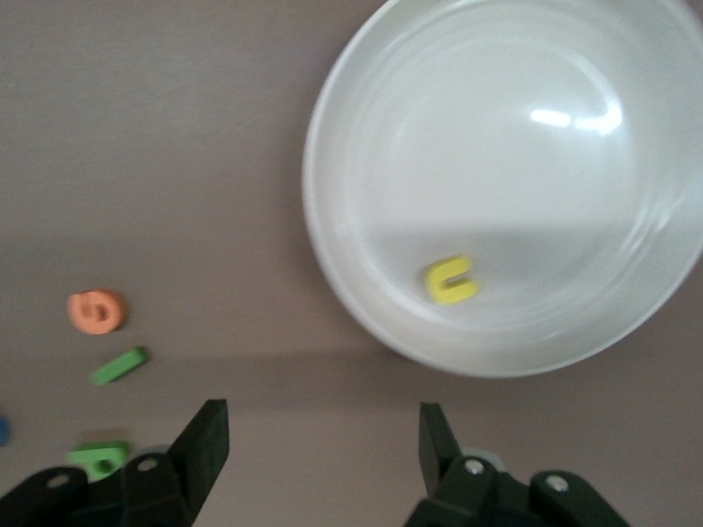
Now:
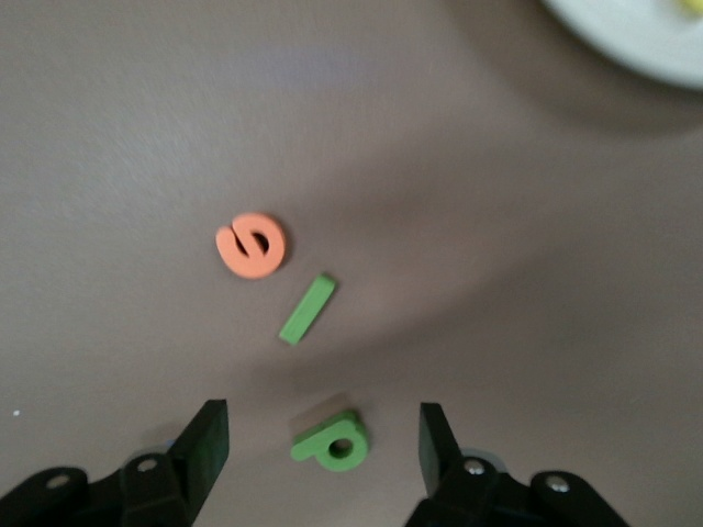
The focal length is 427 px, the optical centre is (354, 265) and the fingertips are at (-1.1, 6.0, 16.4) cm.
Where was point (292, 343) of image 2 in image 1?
[96, 385]
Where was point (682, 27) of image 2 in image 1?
[425, 305]
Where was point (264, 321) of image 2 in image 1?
[81, 364]
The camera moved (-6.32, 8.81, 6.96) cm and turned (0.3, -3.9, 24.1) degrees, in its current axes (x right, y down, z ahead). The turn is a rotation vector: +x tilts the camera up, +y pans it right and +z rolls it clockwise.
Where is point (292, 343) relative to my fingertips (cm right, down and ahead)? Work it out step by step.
Same point in image 1: (96, 385)
Lens distortion: small
Corrected for the turn = (96, 385) rotated by (-0.3, 3.9, -24.1) degrees = (201, 470)
Shift in y = 470 − 343 = 127 px
Pixels from centre = 470 − 265 = 205 px
Depth = (focal length × move down − pixels from centre × move ahead) ÷ shift = (427 × 8.81 − 205 × 6.96) ÷ 127 = (3761.87 − 1426.8) ÷ 127 = 2335.07 ÷ 127 = 18.4 cm
Right of the camera = (x − centre x) × depth ÷ focal length = (292 − 354) × 18.4 ÷ 427 = -2.7 cm
Down from the camera = (y − centre y) × depth ÷ focal length = (343 − 265) × 18.4 ÷ 427 = 3.4 cm
Offset = (right, down, depth) − fingertips = (-2.7, 3.4, 18.4) − (-1.1, 6.0, 16.4) = (-1.6, -2.6, 2.0) cm
Between the fingers? no
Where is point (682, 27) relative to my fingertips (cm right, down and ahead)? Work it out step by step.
Same point in image 1: (425, 305)
Lens distortion: small
Corrected for the turn = (425, 305) rotated by (-0.3, 3.9, -24.1) degrees = (465, 269)
Shift in y = 269 − 27 = 242 px
Pixels from centre = 269 − 265 = 4 px
Depth = (focal length × move down − pixels from centre × move ahead) ÷ shift = (427 × 8.81 − 4 × 6.96) ÷ 242 = (3761.87 − 27.84) ÷ 242 = 3734.03 ÷ 242 = 15.4 cm
Right of the camera ≈ 12.0 cm
Down from the camera ≈ -8.6 cm
Offset = (right, down, depth) − fingertips = (12.0, -8.6, 15.4) − (-1.1, 6.0, 16.4) = (13.1, -14.6, -1.0) cm
Between the fingers? no
